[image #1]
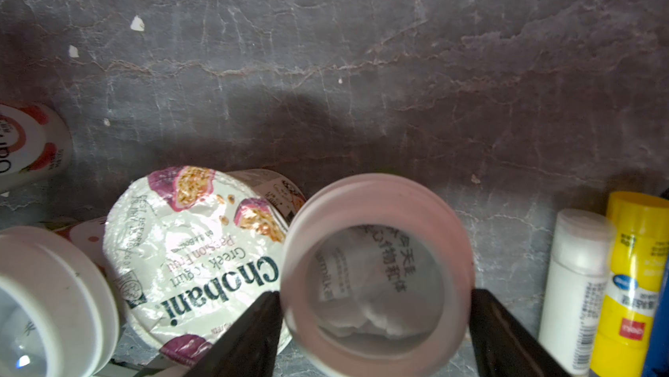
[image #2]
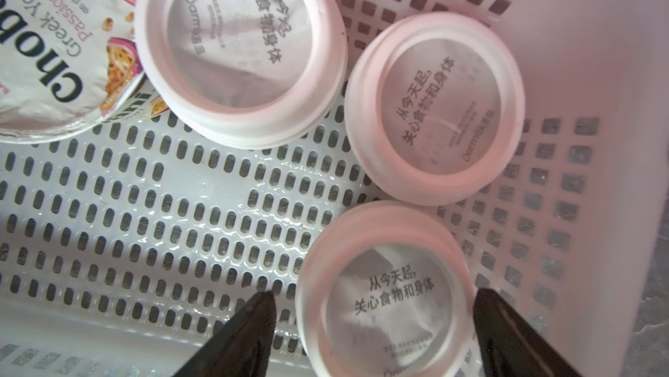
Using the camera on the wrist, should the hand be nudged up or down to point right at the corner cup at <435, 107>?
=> up
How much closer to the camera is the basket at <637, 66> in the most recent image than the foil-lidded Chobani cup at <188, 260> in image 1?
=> 3.1 centimeters
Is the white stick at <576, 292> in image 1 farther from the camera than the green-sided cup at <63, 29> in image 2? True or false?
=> true
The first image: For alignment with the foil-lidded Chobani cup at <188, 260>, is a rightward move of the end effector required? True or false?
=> false
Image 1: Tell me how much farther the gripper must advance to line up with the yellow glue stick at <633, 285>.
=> roughly 3.1 centimeters
